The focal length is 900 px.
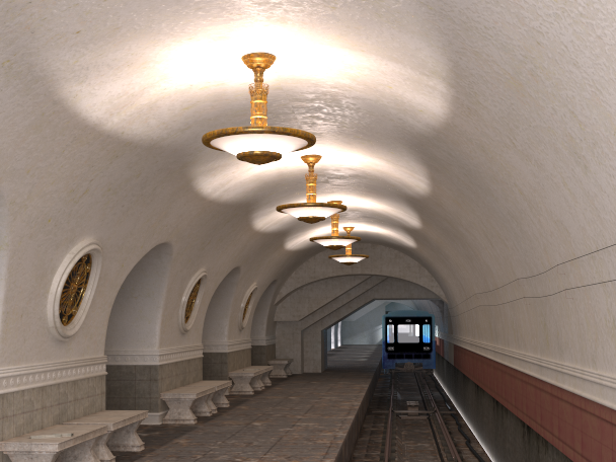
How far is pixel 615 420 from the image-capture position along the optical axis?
6.96 meters

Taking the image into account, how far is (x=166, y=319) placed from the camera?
14999mm

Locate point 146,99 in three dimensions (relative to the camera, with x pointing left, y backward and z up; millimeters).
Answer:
(1511, -8460, 1223)

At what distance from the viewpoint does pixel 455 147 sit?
915 centimetres

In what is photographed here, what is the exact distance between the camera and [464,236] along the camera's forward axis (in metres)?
14.0

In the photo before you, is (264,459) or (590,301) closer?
(590,301)

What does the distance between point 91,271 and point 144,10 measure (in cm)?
488

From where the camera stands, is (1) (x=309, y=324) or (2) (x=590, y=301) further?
(1) (x=309, y=324)

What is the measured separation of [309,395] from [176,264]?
6774mm

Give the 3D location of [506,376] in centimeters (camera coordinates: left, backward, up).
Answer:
(-311, -1404, -228)

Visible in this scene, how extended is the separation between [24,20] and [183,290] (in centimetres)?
994

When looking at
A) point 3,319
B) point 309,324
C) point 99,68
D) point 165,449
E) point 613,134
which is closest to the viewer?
point 613,134

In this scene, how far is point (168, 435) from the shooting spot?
517 inches

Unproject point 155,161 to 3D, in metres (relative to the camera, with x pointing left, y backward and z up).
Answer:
(1.74, -10.29, 0.79)

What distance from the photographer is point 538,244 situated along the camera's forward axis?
8931mm

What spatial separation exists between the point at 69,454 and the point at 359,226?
13150 mm

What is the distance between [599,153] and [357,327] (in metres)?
59.3

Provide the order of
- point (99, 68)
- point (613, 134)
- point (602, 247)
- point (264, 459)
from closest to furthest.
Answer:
point (613, 134) < point (602, 247) < point (99, 68) < point (264, 459)

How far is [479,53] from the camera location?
6.06 meters

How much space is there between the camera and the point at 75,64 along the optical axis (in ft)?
23.0

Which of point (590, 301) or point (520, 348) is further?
point (520, 348)

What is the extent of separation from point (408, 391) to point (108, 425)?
1038 inches

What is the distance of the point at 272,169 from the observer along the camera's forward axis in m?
13.4
